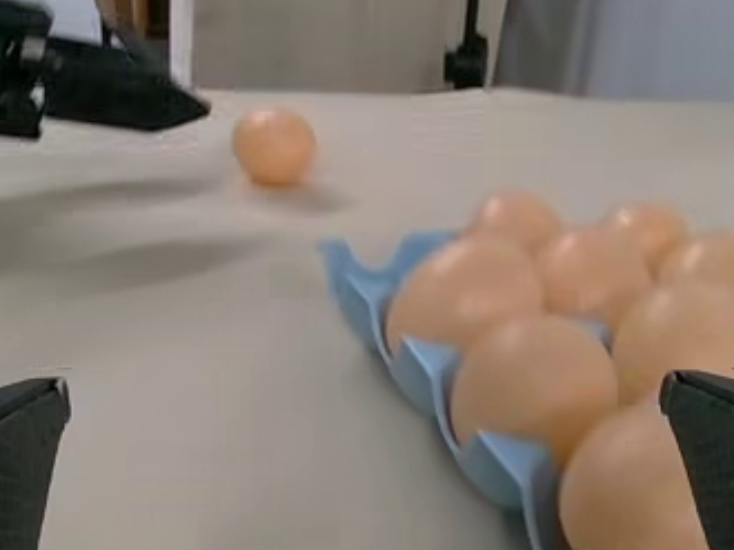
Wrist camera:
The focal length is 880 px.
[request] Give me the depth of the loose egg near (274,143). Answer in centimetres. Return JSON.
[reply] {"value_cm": 44.0}
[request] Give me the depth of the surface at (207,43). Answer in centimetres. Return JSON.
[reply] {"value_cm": 100.7}
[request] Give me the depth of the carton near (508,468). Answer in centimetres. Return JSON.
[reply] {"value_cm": 19.9}
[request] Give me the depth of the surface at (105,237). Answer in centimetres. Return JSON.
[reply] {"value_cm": 37.0}
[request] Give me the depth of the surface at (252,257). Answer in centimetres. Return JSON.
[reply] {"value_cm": 36.8}
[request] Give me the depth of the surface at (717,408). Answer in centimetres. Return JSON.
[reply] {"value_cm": 9.4}
